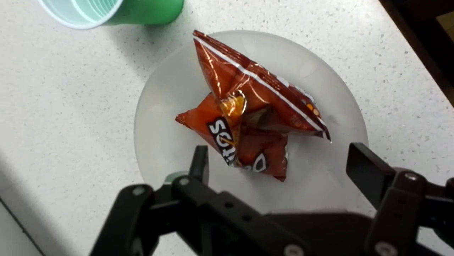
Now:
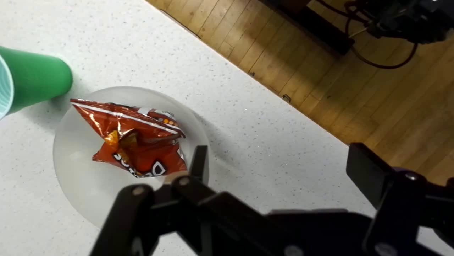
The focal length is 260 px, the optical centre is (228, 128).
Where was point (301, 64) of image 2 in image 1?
hidden
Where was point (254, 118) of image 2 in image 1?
[409, 141]
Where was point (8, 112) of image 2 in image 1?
[105, 22]
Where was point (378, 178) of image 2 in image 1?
on the gripper
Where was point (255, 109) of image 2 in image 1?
[418, 130]
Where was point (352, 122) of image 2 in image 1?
hidden
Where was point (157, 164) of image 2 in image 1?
[261, 157]
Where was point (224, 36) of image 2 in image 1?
hidden
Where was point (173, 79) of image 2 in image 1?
[317, 51]
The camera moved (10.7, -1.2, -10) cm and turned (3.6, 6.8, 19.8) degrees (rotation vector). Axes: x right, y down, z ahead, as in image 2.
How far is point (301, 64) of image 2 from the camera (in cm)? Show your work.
In image 1: hidden, so can't triangulate
Depth ≈ 113.0 cm
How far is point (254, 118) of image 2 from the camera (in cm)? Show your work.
In image 1: (409, 141)
Lens distortion: small
Without the rotation = (409, 141) rotated by (-3.6, -6.8, -19.8) degrees = (364, 103)
Parallax in x = 364 - 254 = 110 px
Pixels from centre = 364 - 228 = 136 px
Depth = (focal length * move right - pixels from centre * move ahead) / parallax = (260 * 10.7 - 136 * (-10)) / 110 = (2782 - (-1360)) / 110 = 4142 / 110 = 37.7 cm
